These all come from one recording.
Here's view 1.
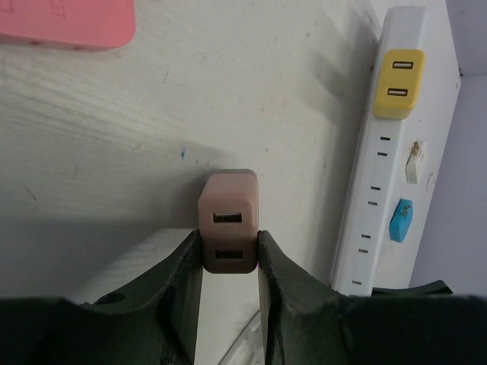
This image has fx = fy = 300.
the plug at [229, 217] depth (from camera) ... 130 millimeters
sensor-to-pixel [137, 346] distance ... 52 millimeters
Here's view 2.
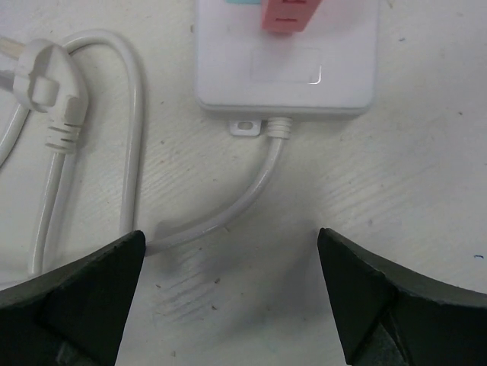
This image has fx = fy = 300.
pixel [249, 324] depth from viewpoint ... 164 millimeters
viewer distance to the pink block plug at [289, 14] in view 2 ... 101 millimeters
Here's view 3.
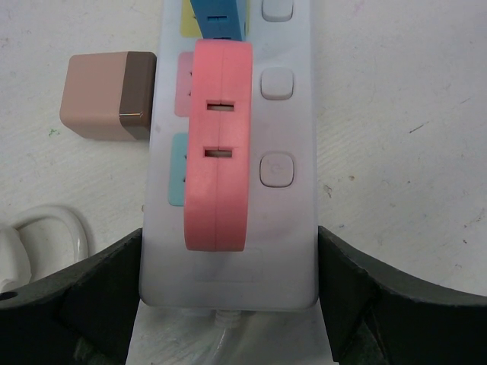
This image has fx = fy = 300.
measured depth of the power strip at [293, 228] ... 125 millimeters
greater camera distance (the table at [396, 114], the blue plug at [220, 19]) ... The table
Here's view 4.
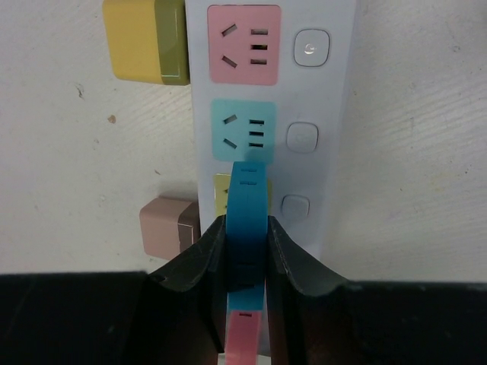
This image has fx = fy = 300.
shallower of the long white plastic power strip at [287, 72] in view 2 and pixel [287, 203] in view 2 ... The long white plastic power strip at [287, 72] in view 2
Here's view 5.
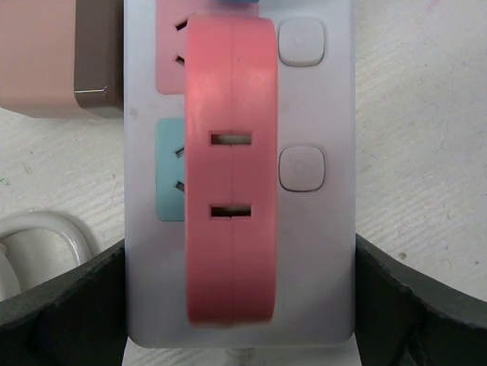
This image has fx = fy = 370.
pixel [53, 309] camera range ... 85 millimeters
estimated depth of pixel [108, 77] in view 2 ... 156 millimeters
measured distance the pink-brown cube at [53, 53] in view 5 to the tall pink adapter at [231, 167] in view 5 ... 77 millimeters
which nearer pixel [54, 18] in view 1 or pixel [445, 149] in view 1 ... Pixel [54, 18] in view 1
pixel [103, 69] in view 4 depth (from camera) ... 190 millimeters
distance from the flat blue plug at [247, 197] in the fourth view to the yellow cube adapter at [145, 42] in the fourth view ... 94 millimeters
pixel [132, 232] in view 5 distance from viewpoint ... 115 millimeters
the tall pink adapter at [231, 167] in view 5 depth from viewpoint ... 90 millimeters
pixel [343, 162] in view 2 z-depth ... 155 millimeters
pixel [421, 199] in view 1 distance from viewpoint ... 622 millimeters
